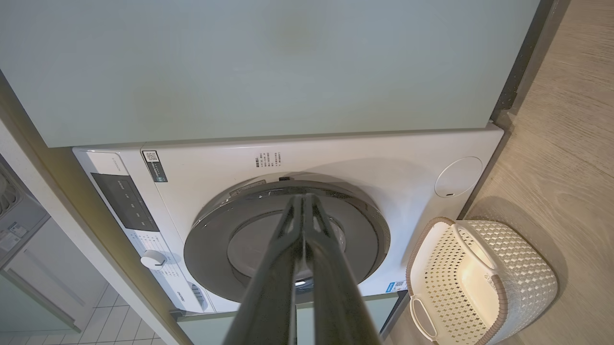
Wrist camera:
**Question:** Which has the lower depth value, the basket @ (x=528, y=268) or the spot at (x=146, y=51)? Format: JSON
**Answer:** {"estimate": "spot at (x=146, y=51)"}

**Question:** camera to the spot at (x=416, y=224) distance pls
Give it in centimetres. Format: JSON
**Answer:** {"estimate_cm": 58.0}

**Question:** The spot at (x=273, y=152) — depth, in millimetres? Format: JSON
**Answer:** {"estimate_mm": 408}

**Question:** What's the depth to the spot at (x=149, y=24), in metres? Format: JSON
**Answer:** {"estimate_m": 0.277}

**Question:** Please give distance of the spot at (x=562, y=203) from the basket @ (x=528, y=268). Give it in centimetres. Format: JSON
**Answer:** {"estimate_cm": 12.5}

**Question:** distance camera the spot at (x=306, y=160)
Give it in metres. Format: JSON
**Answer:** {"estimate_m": 0.428}

